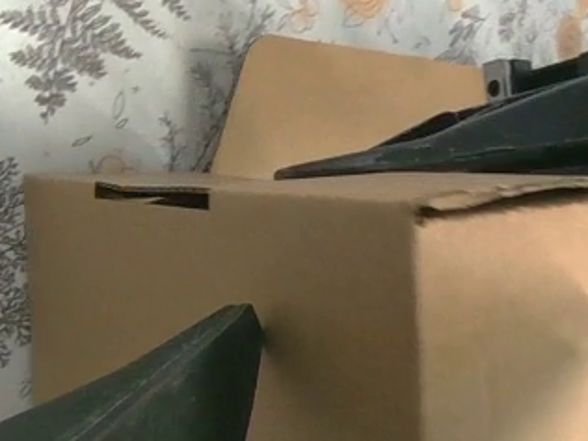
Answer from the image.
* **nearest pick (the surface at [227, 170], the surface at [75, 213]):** the surface at [75, 213]
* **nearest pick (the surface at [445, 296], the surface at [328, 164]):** the surface at [445, 296]
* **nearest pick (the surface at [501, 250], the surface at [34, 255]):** the surface at [501, 250]
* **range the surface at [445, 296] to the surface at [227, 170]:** 198 mm
